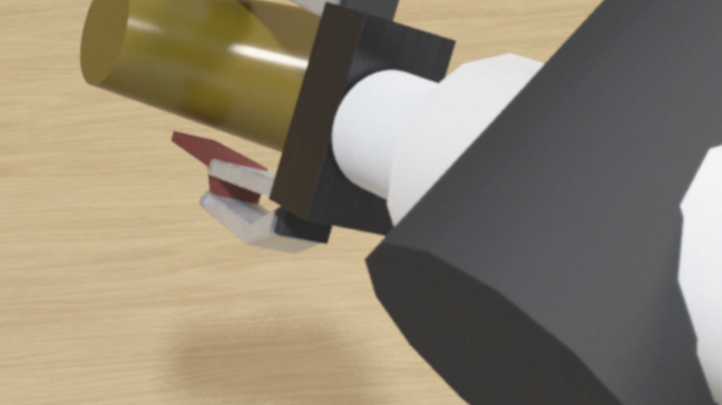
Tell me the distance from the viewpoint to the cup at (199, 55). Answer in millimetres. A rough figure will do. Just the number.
620
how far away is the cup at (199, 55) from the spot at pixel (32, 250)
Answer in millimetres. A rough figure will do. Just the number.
1009
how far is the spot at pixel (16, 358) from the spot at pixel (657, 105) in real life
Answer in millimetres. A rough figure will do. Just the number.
1264
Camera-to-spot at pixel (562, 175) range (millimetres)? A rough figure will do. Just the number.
358
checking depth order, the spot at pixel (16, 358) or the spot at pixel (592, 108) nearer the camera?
spot at pixel (592, 108)
